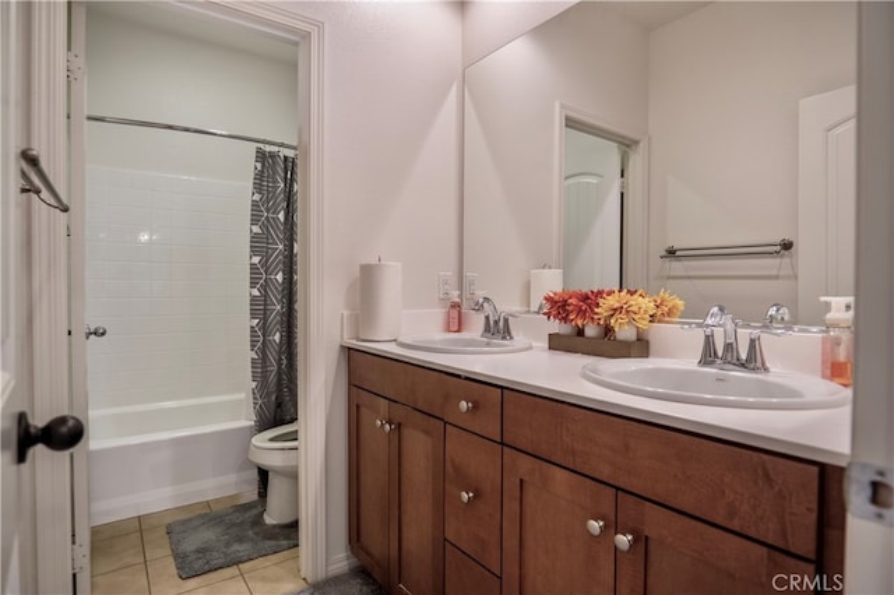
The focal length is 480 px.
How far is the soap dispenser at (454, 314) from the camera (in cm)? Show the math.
Endpoints: (454, 290), (454, 333)
Actual size: about 18.4 cm
Apparent size = 333 - 290 = 43 px
Depth = focal length * actual size / apparent size = 480 * 18.4 / 43 = 205.4 cm
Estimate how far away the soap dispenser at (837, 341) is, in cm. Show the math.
Endpoints: (837, 295), (837, 383)
Actual size: about 18.5 cm
Apparent size = 383 - 295 = 88 px
Depth = focal length * actual size / apparent size = 480 * 18.5 / 88 = 100.9 cm
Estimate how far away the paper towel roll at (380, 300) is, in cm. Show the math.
Endpoints: (380, 260), (378, 341)
Actual size: about 29.7 cm
Apparent size = sqrt((380 - 378)^2 + (341 - 260)^2) = 81 px
Depth = focal length * actual size / apparent size = 480 * 29.7 / 81 = 176.0 cm
